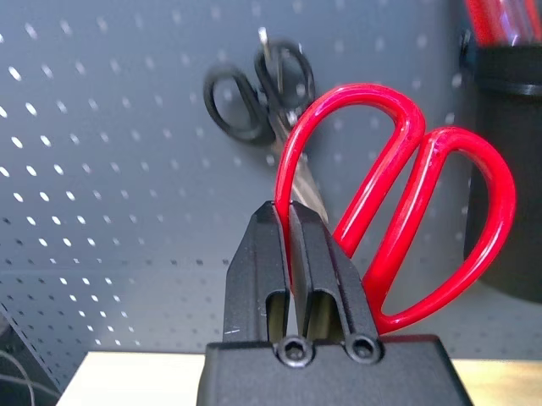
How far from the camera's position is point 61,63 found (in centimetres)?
22.3

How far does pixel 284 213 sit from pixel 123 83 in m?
0.168

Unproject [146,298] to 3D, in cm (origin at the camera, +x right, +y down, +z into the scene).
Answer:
(-12.1, 9.2, 32.8)

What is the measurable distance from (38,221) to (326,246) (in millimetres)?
288

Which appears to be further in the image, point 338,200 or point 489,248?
point 338,200

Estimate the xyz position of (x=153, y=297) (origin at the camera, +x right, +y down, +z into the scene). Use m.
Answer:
(-0.114, 0.090, 0.326)

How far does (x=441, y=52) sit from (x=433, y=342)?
0.194 metres

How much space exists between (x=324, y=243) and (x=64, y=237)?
0.917 feet

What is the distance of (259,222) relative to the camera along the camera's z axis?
115 millimetres

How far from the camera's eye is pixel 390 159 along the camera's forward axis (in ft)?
0.355

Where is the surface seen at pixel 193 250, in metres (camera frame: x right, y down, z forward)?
(-0.067, 0.040, 0.292)

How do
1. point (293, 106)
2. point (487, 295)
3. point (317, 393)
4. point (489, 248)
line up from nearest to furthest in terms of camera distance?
1. point (317, 393)
2. point (489, 248)
3. point (293, 106)
4. point (487, 295)

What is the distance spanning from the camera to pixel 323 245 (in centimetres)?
9.9

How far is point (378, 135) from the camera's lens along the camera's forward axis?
0.779 ft

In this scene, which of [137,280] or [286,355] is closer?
[286,355]

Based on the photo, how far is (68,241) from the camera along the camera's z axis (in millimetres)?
298

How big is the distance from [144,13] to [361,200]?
18.4 centimetres

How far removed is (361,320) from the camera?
76mm

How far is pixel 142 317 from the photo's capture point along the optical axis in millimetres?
343

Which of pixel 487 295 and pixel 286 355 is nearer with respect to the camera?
pixel 286 355

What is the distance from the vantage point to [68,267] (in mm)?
314

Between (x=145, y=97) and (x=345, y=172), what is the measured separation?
152mm

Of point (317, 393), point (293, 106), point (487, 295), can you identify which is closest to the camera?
point (317, 393)
